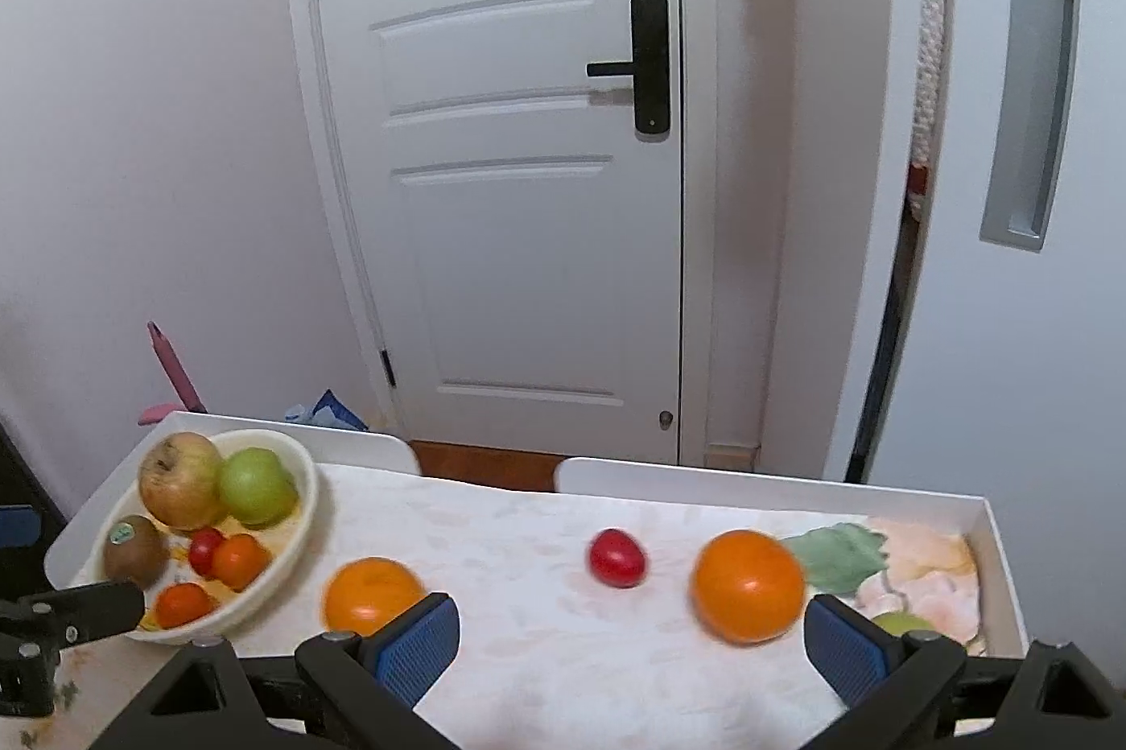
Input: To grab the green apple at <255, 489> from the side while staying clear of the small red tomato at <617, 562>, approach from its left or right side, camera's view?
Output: Left
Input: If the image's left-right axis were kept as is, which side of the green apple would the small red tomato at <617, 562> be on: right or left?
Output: Right
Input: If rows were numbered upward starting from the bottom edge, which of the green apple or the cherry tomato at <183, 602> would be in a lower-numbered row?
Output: The cherry tomato
